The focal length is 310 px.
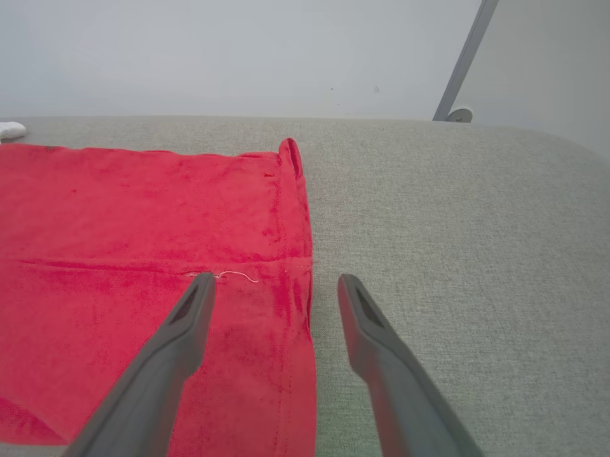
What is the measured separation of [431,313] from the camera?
19.4 centimetres

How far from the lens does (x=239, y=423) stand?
5.27 inches

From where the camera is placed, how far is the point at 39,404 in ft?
0.425

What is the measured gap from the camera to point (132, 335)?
0.157 meters

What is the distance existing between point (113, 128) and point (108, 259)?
18.1 centimetres

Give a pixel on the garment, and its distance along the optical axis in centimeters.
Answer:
(55,253), 19.0 centimeters

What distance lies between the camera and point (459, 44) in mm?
453

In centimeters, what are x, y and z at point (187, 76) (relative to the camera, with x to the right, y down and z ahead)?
(-17.3, -22.3, 45.7)

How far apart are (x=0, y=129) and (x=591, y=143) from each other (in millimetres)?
919

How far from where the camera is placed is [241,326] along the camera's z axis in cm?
16.5

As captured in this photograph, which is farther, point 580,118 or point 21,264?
point 580,118

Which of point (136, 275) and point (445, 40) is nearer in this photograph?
point (136, 275)

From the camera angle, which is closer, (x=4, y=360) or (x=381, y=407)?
(x=381, y=407)

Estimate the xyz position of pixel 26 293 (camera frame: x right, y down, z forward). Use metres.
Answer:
(-0.168, 0.039, 0.168)

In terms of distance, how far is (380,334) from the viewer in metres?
0.083

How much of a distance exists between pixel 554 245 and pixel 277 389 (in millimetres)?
229

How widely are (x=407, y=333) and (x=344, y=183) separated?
0.430 ft

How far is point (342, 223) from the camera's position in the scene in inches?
9.20

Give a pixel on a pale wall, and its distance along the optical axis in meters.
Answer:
(183, 57), 0.439 meters

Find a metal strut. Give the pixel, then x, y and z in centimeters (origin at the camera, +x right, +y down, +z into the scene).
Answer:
[466,70], at (24.4, -24.0, 51.5)
